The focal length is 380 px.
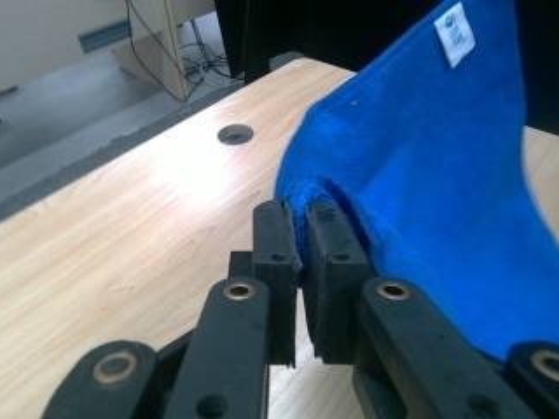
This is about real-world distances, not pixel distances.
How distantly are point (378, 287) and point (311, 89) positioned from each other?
0.562 metres

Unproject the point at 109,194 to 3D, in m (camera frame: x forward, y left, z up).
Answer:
(0.431, 0.199, 0.017)

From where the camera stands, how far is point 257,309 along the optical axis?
0.064 meters

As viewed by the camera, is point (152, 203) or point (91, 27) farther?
point (91, 27)

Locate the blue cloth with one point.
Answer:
(444, 191)

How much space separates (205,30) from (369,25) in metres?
1.020

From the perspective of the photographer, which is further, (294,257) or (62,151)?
(62,151)

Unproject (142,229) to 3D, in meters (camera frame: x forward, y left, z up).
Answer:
(0.391, 0.145, -0.021)

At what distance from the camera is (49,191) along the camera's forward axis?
130.0 cm

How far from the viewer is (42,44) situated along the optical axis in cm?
124.4

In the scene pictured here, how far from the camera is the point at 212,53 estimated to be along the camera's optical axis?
1.926 meters

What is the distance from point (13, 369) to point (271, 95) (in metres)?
0.472

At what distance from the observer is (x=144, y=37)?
151.8cm

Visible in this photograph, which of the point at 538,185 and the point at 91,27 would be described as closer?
the point at 538,185

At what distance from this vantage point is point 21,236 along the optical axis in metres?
0.385

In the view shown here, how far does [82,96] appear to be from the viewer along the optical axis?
5.841ft

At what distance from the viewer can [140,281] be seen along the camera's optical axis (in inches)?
13.58
